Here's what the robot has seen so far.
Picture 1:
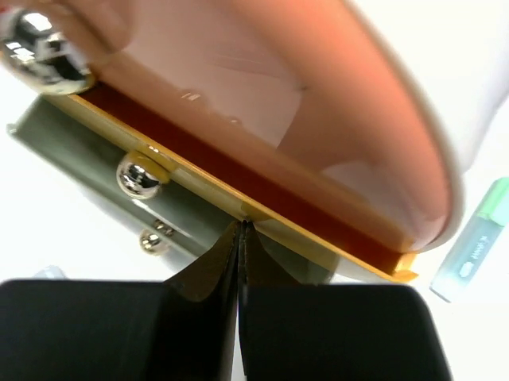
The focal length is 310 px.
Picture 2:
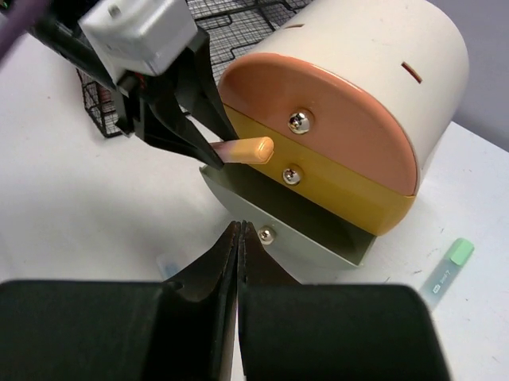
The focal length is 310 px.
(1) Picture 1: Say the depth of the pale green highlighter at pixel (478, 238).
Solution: 25.4 cm.
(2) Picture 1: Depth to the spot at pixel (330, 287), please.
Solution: 3.3 cm.
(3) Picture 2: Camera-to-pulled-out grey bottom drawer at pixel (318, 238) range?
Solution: 33.8 cm.
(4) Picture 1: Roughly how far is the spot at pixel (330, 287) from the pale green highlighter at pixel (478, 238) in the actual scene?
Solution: 28.3 cm.
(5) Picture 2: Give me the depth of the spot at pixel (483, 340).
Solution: 36.5 cm.
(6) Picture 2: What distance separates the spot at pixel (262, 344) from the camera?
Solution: 3.0 cm.
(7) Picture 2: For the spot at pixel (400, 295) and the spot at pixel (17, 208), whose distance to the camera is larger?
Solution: The spot at pixel (17, 208).
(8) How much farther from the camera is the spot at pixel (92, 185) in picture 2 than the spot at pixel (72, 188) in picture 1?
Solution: 20.4 cm.
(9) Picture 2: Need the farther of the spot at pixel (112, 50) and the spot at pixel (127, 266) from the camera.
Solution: The spot at pixel (127, 266).
